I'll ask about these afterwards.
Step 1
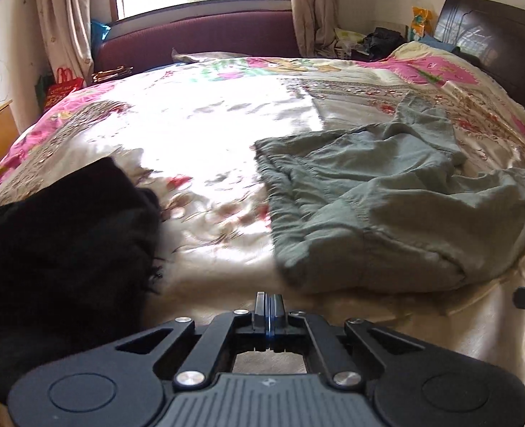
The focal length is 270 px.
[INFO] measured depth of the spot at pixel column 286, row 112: 0.503m.
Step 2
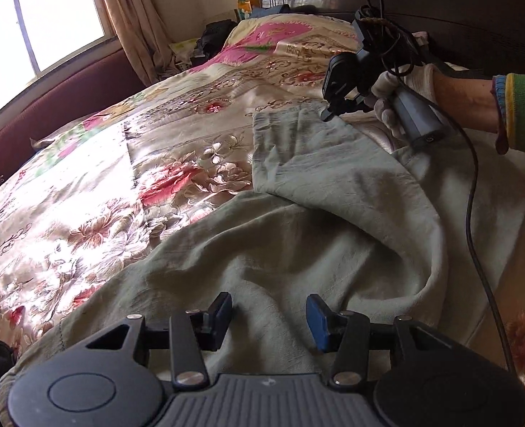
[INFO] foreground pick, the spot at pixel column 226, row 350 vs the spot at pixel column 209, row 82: The spot at pixel column 226, row 350.
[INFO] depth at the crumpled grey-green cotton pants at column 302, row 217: 0.203m.
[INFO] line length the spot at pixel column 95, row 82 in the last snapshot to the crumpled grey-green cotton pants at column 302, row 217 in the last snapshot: 2.103m.
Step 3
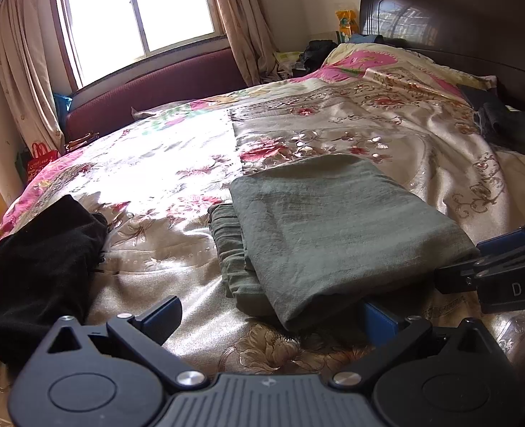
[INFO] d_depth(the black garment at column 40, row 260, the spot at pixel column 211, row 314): 0.043m.
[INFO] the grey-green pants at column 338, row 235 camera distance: 0.195m.
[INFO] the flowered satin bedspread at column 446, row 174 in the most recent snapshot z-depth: 0.314m.
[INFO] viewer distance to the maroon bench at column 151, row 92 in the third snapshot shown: 1.934m.
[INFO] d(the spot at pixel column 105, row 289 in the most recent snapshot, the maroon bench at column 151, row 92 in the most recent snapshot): 2.138m.
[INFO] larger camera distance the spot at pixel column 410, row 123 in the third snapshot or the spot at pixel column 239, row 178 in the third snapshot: The spot at pixel column 410, row 123 in the third snapshot.
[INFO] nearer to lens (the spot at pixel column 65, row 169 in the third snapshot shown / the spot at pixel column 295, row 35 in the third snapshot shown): The spot at pixel column 65, row 169 in the third snapshot shown.
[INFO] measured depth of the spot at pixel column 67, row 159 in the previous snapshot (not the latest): 0.587m.
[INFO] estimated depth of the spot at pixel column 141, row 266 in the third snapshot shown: 0.275m.
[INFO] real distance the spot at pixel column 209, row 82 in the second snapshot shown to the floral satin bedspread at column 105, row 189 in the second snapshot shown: 0.507m.
